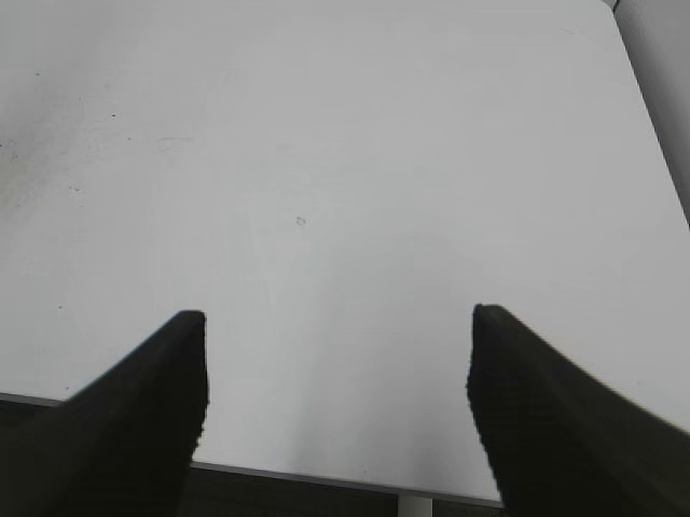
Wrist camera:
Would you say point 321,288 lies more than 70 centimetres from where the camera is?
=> Nope
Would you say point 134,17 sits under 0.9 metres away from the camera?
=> Yep
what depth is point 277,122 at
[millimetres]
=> 491 millimetres
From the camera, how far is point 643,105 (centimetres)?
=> 55.0 centimetres
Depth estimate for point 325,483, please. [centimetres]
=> 32.0 centimetres
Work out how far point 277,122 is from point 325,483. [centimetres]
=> 31.1 centimetres
